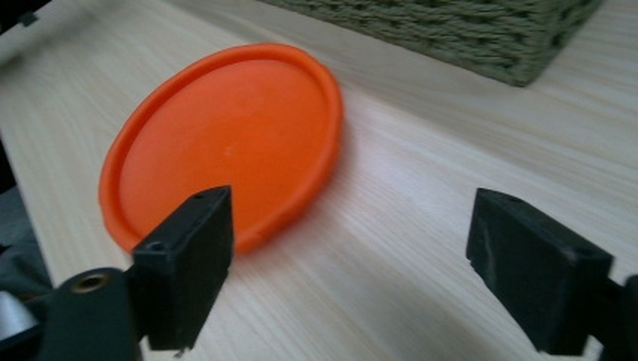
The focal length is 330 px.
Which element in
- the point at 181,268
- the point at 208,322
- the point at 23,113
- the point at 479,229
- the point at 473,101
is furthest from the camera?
the point at 23,113

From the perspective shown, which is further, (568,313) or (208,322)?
(208,322)

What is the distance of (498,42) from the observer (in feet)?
0.523

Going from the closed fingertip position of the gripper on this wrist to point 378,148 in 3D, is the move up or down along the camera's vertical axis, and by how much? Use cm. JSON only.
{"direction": "up", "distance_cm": 2.4}

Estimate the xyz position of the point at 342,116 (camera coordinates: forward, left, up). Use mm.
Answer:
(175, -13, 34)

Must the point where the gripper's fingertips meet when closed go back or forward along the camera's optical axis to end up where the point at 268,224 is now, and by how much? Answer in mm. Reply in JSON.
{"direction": "forward", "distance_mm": 41}

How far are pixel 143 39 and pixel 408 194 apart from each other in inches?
12.37

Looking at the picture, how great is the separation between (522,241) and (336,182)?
4.15 inches

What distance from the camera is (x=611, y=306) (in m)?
0.061

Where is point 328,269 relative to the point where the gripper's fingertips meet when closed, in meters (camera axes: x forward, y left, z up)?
(0.037, 0.004, -0.034)

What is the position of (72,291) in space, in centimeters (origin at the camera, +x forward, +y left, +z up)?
(5.7, 4.3, -2.0)

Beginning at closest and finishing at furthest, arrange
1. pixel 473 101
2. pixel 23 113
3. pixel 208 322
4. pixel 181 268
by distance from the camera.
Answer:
pixel 181 268 < pixel 208 322 < pixel 473 101 < pixel 23 113

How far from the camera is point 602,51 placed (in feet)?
0.544

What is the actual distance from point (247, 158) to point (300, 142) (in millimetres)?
34

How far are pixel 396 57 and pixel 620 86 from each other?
0.369 feet

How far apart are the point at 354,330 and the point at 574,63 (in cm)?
17.2

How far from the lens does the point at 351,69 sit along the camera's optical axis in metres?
0.214

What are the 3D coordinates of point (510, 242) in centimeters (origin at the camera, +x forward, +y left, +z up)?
(7.9, -4.7, -1.5)

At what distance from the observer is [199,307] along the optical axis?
0.241 ft

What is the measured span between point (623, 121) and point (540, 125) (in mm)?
31

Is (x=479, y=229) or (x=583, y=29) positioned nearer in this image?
(x=479, y=229)

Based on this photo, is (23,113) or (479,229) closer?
(479,229)

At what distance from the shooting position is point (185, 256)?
0.217ft

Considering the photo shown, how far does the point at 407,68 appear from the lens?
200mm

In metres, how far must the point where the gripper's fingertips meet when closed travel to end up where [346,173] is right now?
0.062

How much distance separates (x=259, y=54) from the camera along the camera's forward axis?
234 mm

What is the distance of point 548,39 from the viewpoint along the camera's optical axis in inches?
6.00
